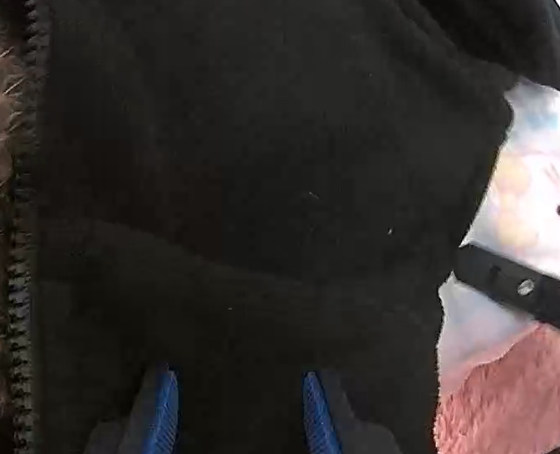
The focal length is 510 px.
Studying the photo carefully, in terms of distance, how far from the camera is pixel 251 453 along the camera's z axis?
122 millimetres

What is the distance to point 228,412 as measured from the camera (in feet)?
0.397

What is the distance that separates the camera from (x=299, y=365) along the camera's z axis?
0.131 metres

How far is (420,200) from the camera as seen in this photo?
0.162 m

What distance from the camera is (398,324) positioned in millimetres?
150

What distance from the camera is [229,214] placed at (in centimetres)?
13.2

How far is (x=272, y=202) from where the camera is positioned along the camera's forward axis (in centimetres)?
13.8

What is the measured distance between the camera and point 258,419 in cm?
12.4

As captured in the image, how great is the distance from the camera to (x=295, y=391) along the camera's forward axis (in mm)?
129
